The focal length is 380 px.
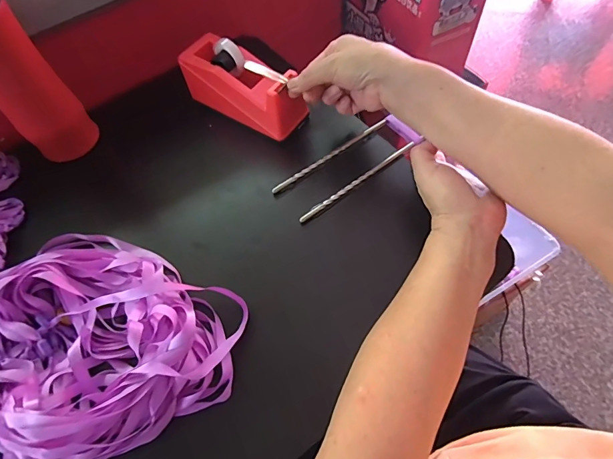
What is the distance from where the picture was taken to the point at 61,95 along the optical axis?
447 millimetres

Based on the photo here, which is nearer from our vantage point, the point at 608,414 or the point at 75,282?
the point at 75,282

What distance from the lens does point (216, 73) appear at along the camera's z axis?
44.4 centimetres

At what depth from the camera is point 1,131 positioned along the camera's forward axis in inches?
19.99

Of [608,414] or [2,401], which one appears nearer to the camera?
[2,401]

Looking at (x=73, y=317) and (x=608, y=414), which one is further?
(x=608, y=414)

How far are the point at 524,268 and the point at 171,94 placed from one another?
78.5 centimetres

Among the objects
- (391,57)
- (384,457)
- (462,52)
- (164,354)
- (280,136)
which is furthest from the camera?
(462,52)

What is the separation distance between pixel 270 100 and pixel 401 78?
0.144 m

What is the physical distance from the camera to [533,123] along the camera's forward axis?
0.308 metres

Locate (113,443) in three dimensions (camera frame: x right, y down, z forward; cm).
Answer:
(-14.7, 16.3, 29.2)

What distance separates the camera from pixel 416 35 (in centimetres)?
55.5

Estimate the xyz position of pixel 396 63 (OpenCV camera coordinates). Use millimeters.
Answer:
(82, -151, 350)

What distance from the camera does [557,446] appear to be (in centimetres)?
37.2

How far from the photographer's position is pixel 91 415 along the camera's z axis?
282 mm

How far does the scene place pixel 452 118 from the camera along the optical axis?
1.115 feet

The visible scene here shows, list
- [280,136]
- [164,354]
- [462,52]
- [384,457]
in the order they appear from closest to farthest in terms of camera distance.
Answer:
[384,457] < [164,354] < [280,136] < [462,52]

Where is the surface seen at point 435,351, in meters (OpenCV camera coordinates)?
(0.096, 0.090, 0.285)

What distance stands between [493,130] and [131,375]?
355 millimetres

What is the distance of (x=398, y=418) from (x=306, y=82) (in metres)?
0.324

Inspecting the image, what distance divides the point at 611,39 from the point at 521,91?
0.745m

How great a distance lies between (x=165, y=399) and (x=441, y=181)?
29.8cm

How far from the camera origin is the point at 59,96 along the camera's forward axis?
1.461ft
